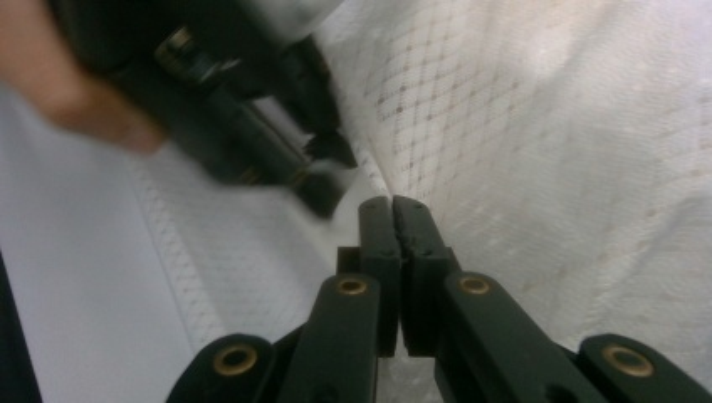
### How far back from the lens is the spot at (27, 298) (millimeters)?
161mm.

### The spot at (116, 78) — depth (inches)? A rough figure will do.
4in.

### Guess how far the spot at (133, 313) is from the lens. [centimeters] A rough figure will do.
17cm.

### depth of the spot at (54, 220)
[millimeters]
177mm.

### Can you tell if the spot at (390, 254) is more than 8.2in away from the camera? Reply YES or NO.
NO.

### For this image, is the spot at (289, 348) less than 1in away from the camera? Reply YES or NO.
NO.

